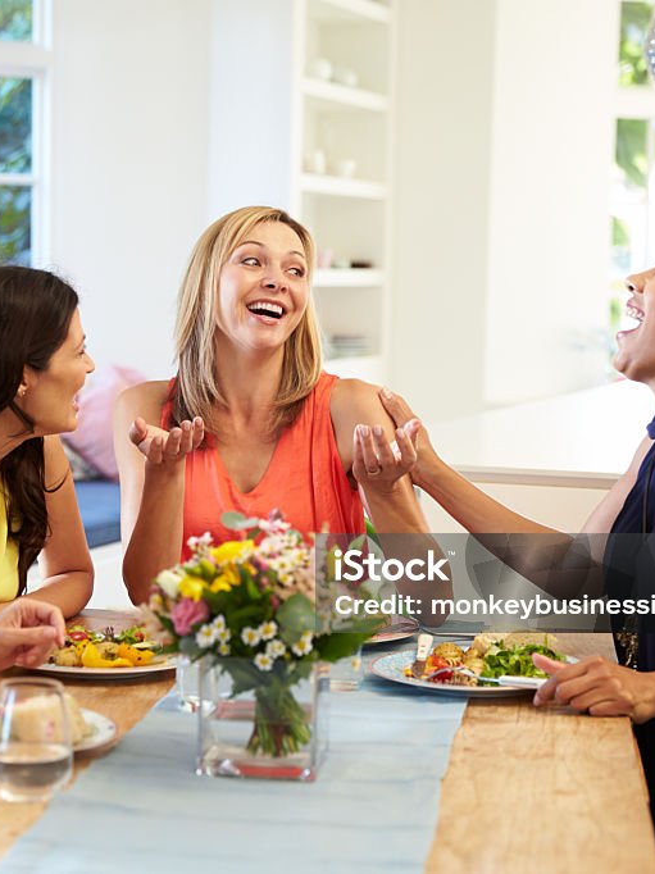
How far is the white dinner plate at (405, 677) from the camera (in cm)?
187.0
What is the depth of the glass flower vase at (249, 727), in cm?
149.8
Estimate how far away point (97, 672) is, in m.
1.88
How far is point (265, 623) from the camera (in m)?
1.45
